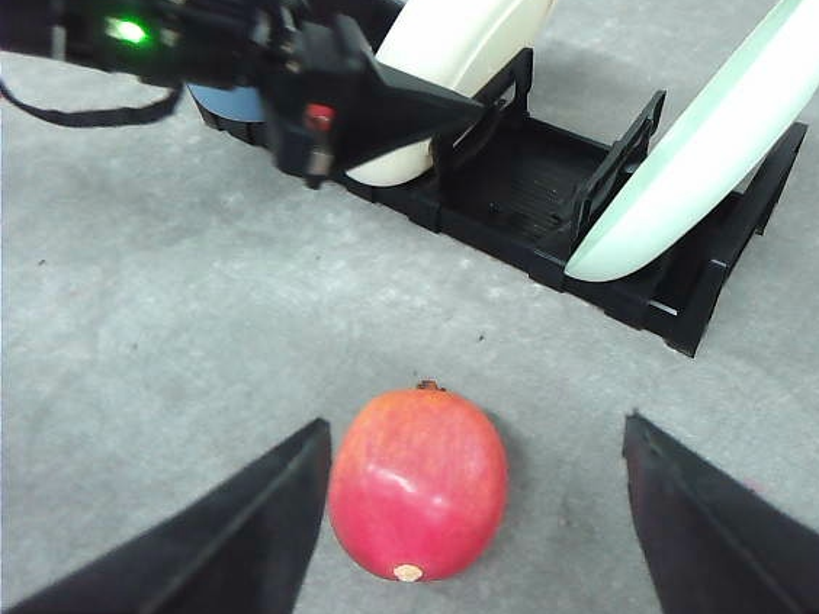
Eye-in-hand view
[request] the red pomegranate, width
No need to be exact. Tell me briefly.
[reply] About 0.07 m, judging by the image.
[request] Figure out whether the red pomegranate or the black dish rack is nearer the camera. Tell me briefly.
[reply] Should be the red pomegranate.
